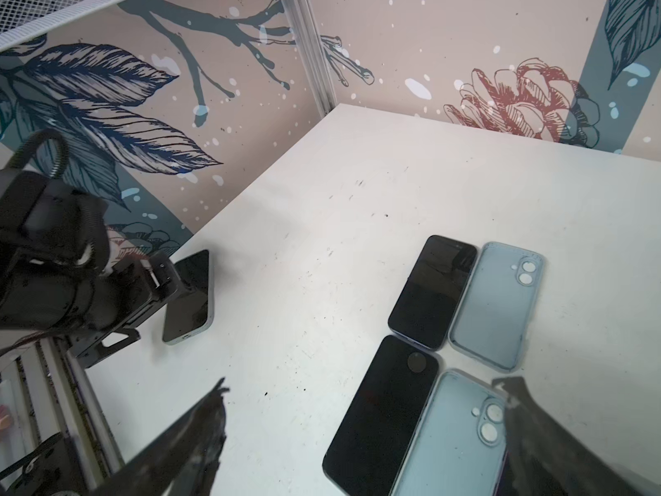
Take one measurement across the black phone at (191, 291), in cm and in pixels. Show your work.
Physical size ~ 14.6 cm
Edges: (186, 338), (196, 252)
Size in the image = sqrt((196 - 186)**2 + (338 - 252)**2) = 87 px
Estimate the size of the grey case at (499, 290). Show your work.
Physical size ~ 15.1 cm
Edges: (480, 359), (512, 246)
Size in the image = sqrt((512 - 480)**2 + (359 - 246)**2) = 117 px
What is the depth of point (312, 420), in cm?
31.0
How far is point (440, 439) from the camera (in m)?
0.273
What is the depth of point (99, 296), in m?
0.292
